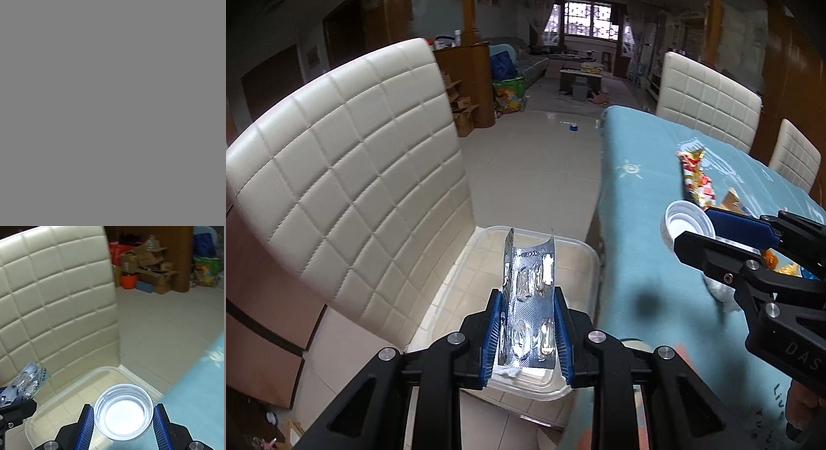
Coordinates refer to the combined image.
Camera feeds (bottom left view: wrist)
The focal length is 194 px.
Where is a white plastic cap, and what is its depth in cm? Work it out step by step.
Location: (123, 416)
Endpoints: (121, 384), (126, 441)
Apparent size = sqrt((126 - 121)**2 + (441 - 384)**2) = 57 px
Real size ~ 4.0 cm
Distance from the camera = focal length * real size / apparent size = 194 * 4.0 / 57 = 13.6 cm
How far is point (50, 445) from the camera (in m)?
0.077
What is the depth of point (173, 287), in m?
2.117
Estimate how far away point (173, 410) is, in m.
0.217
